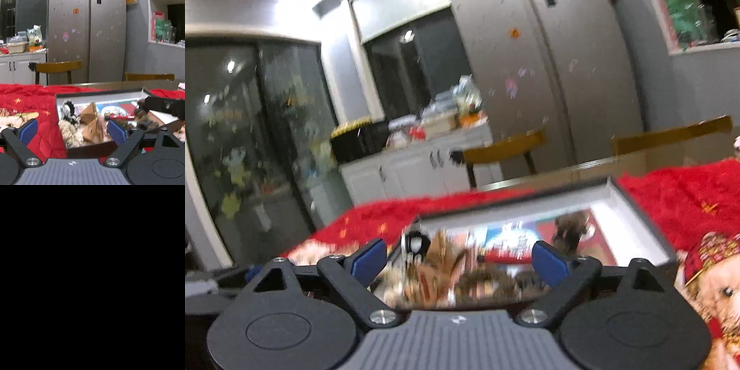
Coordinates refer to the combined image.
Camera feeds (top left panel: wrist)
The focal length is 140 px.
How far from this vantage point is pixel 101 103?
0.42 meters

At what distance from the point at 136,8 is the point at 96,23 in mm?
555

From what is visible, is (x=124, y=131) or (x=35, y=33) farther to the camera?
(x=35, y=33)

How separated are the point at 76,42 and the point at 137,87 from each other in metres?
0.95

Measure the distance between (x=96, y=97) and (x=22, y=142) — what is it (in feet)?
1.19

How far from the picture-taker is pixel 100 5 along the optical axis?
4.253 ft

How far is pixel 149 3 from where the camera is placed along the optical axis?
1.14 m

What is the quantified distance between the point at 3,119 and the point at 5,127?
0.04 m

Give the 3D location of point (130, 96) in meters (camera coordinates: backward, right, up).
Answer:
(-0.472, 0.134, -0.016)

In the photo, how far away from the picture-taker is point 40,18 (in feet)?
5.84

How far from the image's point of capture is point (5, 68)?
4.877 ft

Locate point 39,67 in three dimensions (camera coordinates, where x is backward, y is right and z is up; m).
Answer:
(-1.069, -0.438, 0.214)

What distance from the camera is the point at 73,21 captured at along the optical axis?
1.27m

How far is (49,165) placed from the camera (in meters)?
0.06

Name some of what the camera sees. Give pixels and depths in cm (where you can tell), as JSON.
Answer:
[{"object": "shallow dark box", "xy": [90, 150], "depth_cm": 21.7}, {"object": "red tube", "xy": [121, 116], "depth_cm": 34.6}, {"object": "box plush toys", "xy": [71, 131]}, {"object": "red blanket", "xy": [29, 99], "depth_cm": 42.9}]

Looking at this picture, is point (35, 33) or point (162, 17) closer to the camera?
point (162, 17)

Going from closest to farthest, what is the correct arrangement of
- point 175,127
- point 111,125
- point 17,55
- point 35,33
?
point 111,125 < point 175,127 < point 17,55 < point 35,33

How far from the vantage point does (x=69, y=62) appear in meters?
1.12
